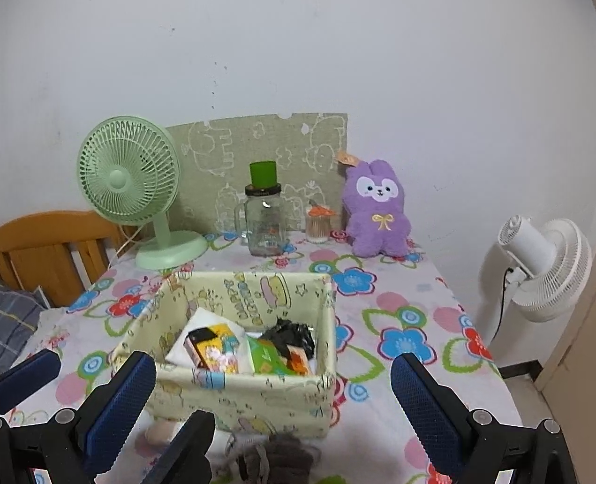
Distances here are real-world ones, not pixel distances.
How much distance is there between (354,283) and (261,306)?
20.4 cm

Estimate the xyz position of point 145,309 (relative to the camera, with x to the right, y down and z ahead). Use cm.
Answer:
(-16.0, 6.8, 26.6)

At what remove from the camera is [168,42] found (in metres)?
0.52

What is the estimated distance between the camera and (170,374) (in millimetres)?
193

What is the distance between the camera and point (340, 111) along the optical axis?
601mm

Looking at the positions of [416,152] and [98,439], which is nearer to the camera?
[98,439]

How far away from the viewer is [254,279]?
1.074 feet

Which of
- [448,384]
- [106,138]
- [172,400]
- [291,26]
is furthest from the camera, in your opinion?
[291,26]

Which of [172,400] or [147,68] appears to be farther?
[147,68]

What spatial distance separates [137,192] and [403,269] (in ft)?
1.67

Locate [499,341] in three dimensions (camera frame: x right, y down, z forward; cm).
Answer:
(82.0, 36.4, 90.2)

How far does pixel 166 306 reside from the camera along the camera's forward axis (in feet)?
0.99

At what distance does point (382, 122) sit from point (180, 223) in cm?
55.9

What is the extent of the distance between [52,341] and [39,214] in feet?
1.97

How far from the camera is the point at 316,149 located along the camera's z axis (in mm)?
638

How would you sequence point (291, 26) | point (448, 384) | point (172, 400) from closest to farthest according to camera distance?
1. point (172, 400)
2. point (448, 384)
3. point (291, 26)

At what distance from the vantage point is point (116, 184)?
42.5cm

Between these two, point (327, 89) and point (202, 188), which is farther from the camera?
point (202, 188)

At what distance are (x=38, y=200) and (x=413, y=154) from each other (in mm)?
1114

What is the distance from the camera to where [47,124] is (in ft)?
1.84

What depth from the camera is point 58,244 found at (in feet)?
2.27

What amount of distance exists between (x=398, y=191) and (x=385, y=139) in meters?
0.14

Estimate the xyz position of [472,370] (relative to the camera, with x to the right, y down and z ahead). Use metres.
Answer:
(0.224, 0.153, 0.288)
